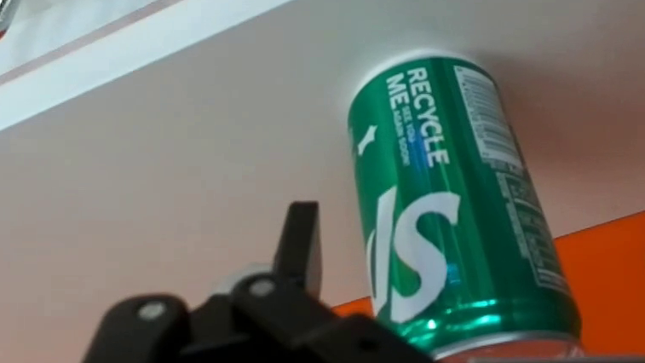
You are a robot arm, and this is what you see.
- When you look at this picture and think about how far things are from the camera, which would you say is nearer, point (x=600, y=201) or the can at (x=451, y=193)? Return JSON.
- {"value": "can at (x=451, y=193)"}
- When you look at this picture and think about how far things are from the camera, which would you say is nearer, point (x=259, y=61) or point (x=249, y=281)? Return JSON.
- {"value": "point (x=249, y=281)"}
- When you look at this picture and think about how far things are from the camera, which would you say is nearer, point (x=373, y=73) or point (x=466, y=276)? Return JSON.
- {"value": "point (x=466, y=276)"}
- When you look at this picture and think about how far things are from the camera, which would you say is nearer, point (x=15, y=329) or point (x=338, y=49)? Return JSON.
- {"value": "point (x=338, y=49)"}
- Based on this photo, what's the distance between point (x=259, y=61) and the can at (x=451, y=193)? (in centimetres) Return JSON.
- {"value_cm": 8}
